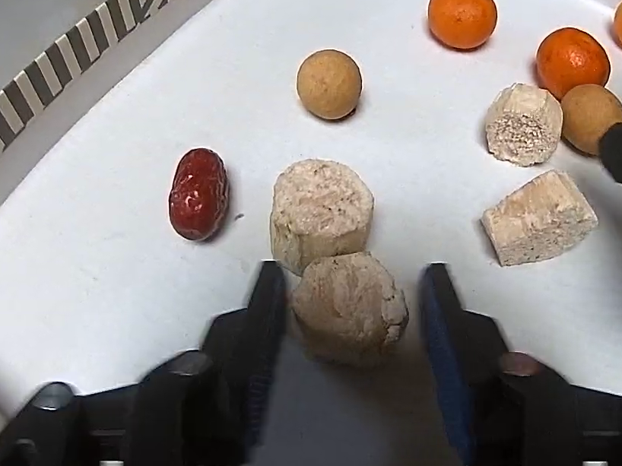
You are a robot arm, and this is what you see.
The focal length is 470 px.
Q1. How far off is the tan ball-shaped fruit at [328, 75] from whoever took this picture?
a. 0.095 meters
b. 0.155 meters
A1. b

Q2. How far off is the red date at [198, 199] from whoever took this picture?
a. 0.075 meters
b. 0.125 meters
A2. b

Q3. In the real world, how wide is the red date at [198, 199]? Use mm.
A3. 17 millimeters

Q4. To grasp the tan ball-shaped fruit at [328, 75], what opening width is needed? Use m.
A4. 0.022 meters

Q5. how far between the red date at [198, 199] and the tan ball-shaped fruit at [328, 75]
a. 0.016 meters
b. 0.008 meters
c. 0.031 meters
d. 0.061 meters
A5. d

